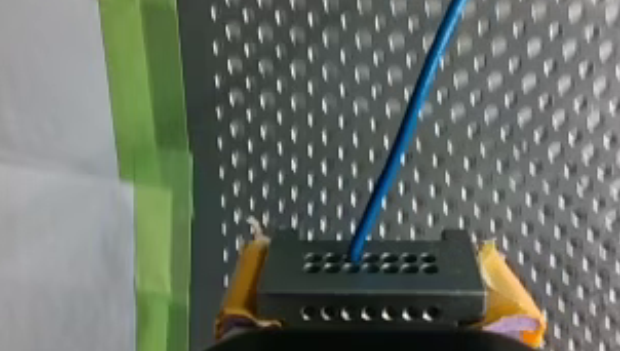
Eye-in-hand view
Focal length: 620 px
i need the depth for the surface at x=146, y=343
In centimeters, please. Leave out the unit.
48
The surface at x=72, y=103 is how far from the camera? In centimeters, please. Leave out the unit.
42
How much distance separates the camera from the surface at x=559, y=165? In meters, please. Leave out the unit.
0.37
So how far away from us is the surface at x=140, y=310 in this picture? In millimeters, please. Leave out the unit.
467
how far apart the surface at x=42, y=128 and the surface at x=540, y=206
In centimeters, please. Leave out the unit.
33
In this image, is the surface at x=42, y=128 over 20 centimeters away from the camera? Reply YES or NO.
YES
